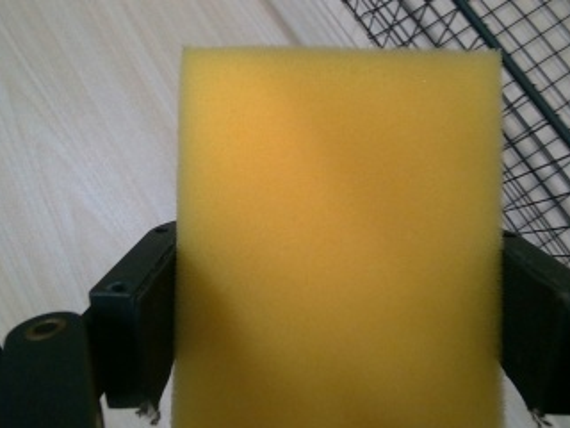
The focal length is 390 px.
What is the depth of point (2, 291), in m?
0.208
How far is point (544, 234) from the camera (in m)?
0.200
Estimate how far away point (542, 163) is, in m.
0.204
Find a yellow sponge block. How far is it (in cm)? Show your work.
Location: (339, 184)
Endpoints: (179, 238), (499, 238)
Size in pixels = 499 − 179 = 320 px
Physical size ≈ 6.5 cm
Distance = focal length × physical size ÷ size in pixels = 390 × 6.5 ÷ 320 = 7.9 cm
